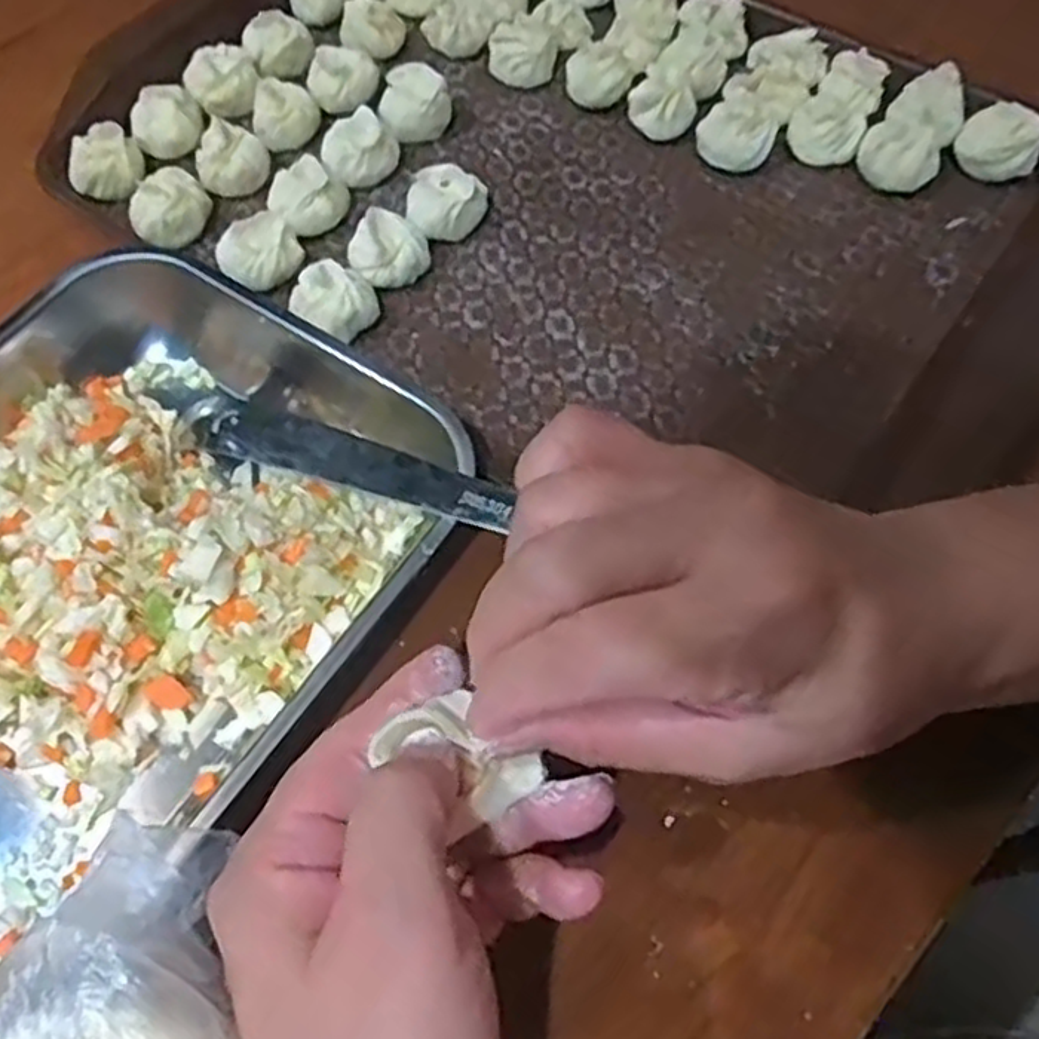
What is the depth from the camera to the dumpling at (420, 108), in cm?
42.4
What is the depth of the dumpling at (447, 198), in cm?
39.5
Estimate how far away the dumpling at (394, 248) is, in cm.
38.3
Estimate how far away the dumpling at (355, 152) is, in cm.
41.0
